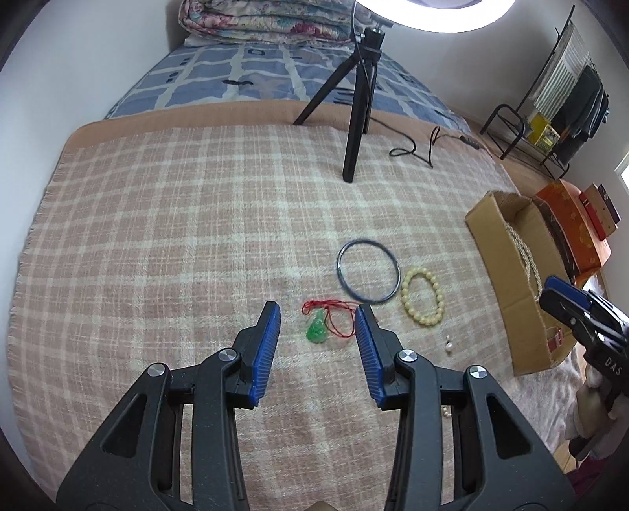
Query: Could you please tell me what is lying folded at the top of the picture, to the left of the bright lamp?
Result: A folded patterned quilt or blanket
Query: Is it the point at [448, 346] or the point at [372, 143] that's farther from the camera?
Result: The point at [372, 143]
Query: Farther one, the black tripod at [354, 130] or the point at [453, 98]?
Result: The point at [453, 98]
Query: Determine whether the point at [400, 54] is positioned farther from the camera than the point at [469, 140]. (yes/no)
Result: Yes
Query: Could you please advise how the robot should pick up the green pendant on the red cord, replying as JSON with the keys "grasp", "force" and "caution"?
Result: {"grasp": "pinch the green pendant from its sides", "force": "gentle", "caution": "lift slowly so the red cord does not snag or tangle"}
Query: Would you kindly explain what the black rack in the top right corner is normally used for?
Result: It is normally used for hanging up clothes and other fabric items.
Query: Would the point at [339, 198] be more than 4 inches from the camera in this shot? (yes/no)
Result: Yes
